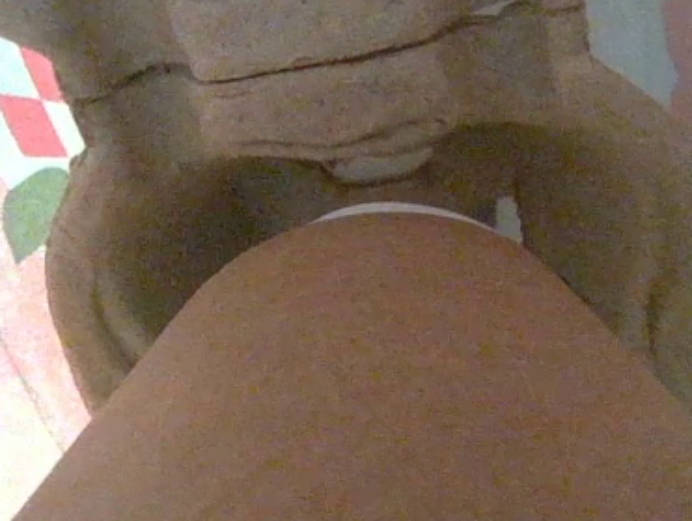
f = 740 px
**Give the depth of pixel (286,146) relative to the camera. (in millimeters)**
115 mm

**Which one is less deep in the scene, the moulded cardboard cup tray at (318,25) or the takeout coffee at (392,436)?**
the takeout coffee

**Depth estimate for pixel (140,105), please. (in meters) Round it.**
0.12 m

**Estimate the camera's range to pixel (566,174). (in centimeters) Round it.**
12 cm

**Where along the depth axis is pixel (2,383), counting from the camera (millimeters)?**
186 mm

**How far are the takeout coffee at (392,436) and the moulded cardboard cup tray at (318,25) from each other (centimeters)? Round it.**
7 cm

